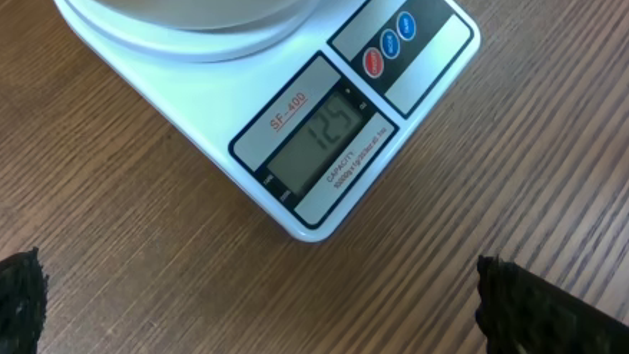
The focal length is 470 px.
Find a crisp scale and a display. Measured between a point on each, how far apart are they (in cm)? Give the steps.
Crisp scale: at (301, 92), depth ≈ 22.3 cm
Display: at (325, 132), depth ≈ 22.2 cm
Difference in the image plane ≈ 2.2 cm
Depth difference = 22.3 − 22.2 = 0.1 cm
Total distance = √(difference in the image plane² + depth difference²) = √(2.2² + 0.1²) = 2.2 cm
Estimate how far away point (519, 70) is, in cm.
26.9
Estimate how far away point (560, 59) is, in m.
0.28
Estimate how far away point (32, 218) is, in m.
0.21
